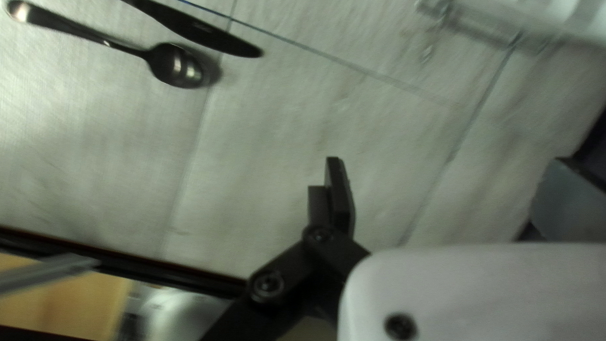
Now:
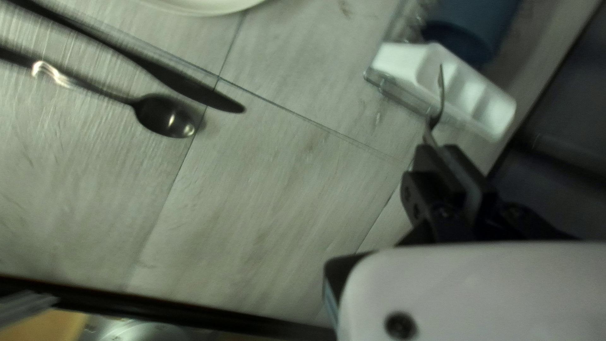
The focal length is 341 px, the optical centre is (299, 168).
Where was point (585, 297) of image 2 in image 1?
on the gripper
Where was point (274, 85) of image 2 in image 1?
[292, 21]
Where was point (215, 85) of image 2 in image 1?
[227, 28]
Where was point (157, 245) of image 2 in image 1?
[189, 210]
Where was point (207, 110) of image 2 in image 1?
[222, 56]
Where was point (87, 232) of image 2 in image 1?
[120, 195]
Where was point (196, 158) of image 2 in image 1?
[216, 112]
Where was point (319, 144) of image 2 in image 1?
[355, 89]
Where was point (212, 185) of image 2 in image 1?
[237, 143]
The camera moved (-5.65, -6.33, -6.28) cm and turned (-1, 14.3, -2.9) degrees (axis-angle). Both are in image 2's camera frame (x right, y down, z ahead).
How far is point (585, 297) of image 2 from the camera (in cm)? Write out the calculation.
In image 1: it moves with the camera, so can't triangulate
Depth by eye ≈ 7.0 cm
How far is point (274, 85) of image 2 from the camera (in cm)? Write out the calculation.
In image 1: (292, 21)
Lens distortion: small
Corrected for the turn = (292, 21) rotated by (1, -14.3, 2.9) degrees = (212, 6)
Parallax in y = 6 - 85 = -79 px
Pixels from centre = 6 - 168 = -162 px
Depth = (focal length × move down - pixels from centre × move ahead) / parallax = (341 × (-6.33) - (-162) × (-6.28)) / (-79) = (-2158.53 - 1017.36) / (-79) = -3175.89 / (-79) = 40.2 cm
